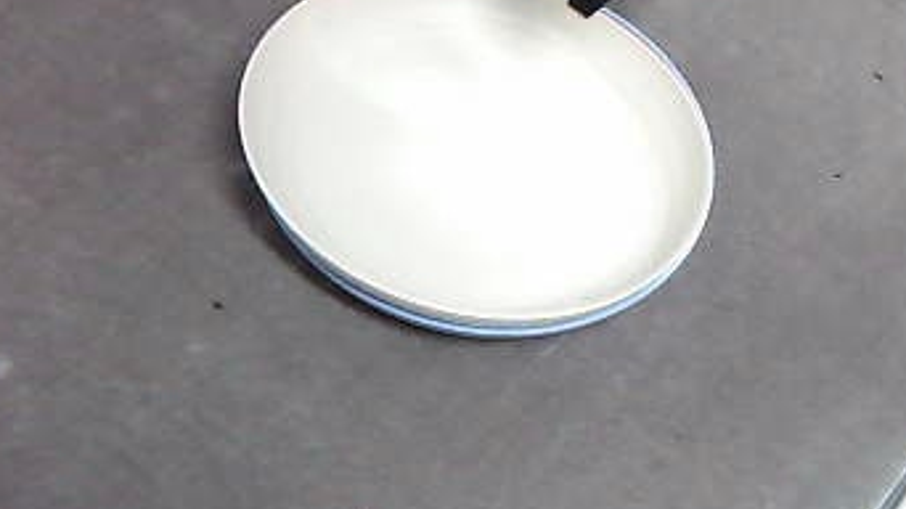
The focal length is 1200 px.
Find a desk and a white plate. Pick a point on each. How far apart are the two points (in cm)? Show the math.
Desk: at (25, 80), depth ~ 51.6 cm
White plate: at (478, 141), depth ~ 53.6 cm
Difference in the image plane ~ 19.2 cm
Depth difference = 53.6 - 51.6 = 2.0 cm
Distance = sqrt(difference in the image plane**2 + depth difference**2) = sqrt(19.2**2 + 2.0**2) = 19.3 cm
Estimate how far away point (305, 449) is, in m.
0.455
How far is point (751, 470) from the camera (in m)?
0.489
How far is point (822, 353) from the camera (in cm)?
52.5
